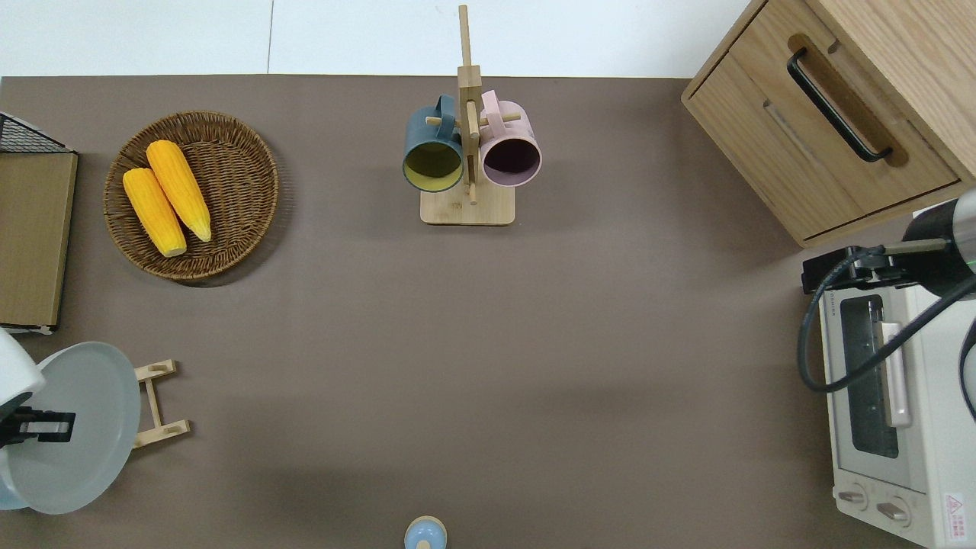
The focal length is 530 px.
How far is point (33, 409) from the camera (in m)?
0.49
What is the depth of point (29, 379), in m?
0.38
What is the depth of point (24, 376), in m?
0.38
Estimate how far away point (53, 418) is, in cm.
47.5
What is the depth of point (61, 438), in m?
0.47
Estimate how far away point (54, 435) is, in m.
0.47
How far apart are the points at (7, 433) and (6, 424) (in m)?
0.008
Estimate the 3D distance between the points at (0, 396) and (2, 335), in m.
0.05
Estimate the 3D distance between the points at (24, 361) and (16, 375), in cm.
1.1
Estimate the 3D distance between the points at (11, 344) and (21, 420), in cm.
9.8
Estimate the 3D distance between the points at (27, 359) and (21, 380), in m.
0.02
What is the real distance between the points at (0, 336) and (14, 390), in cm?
4.2
